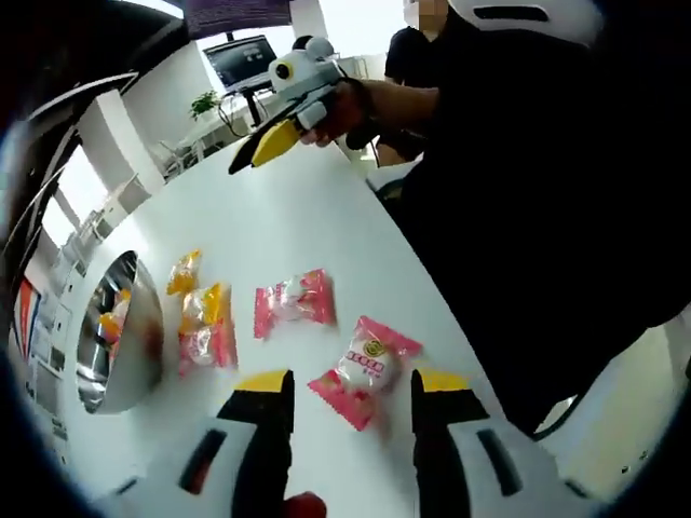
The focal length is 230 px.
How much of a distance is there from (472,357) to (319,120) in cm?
26.2

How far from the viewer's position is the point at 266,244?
9.91 inches

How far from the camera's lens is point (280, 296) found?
7.09 inches

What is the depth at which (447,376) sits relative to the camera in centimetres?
8.9

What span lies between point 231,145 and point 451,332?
780mm

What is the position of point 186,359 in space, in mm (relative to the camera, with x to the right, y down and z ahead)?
(-163, 94, 163)

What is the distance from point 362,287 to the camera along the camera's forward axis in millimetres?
193

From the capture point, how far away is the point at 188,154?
177.5cm

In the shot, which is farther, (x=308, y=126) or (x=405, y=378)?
(x=308, y=126)

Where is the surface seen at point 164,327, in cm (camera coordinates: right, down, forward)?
(-24.0, 8.2, 20.7)

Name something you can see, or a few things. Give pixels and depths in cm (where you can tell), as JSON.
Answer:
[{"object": "steel bowl", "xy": [135, 344]}, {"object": "white table", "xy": [313, 217], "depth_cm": 26.3}, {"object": "plant", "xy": [203, 105], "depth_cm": 170.9}, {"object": "monitor", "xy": [239, 58]}, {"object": "pink packet", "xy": [365, 367], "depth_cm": 13.4}]

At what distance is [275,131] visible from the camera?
17.8 centimetres

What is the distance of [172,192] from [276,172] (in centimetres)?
43.0

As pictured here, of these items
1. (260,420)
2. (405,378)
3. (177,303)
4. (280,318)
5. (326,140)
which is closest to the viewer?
(260,420)

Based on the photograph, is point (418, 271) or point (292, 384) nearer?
point (292, 384)

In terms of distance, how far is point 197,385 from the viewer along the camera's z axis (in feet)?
0.519

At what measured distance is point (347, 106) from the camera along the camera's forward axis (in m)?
0.250

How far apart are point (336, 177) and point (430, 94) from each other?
0.203 m
